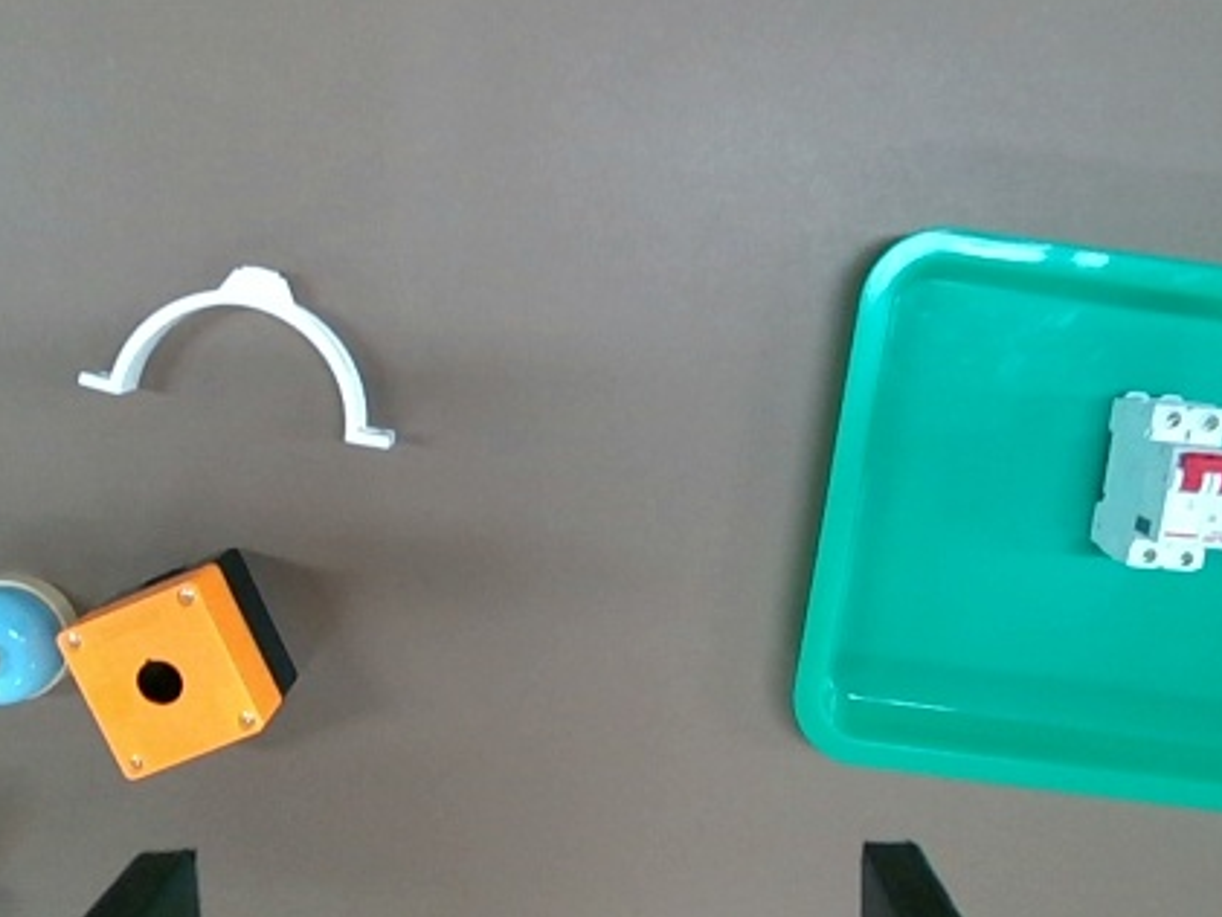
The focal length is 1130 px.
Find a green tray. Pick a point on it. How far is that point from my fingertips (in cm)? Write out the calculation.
Where the fingertips would meet: at (530, 866), depth ≈ 16.4 cm
Green tray: at (886, 628), depth ≈ 56.9 cm
Forward = object depth - fingertip depth = 56.9 - 16.4 = 40.5 cm
Right of the fingertips ≈ 15.3 cm
Down from the fingertips ≈ 2.7 cm
Distance = √(forward² + right² + down²) = √(40.5² + 15.3² + 2.7²) = 43.4 cm
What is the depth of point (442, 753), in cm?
58.4
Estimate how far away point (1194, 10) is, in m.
0.514
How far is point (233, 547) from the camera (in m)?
0.566
